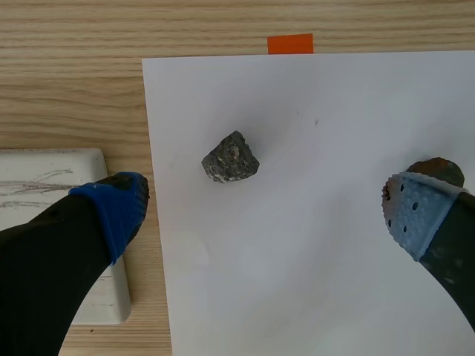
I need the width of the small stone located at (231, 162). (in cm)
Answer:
2.4
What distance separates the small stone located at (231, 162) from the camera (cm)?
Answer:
12.8
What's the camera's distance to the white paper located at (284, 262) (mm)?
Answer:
164
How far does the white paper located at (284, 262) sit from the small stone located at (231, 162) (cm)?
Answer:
7.1
